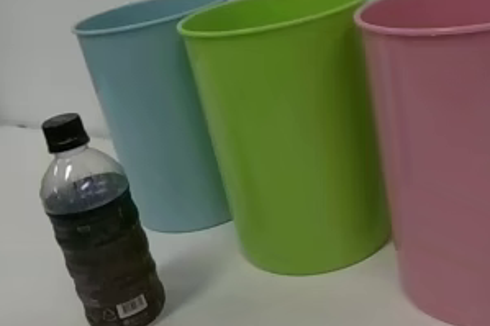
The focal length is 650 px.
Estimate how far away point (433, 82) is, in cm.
38.9
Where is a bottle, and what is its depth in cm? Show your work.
Location: (102, 231)
Endpoints: (56, 238), (136, 208)
Apparent size = √((136 - 56)² + (238 - 208)²) = 85 px
Physical size ≈ 6.5 cm
Depth = focal length × physical size / apparent size = 650 × 6.5 / 85 = 49.7 cm
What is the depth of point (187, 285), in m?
0.59
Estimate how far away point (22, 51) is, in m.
1.04
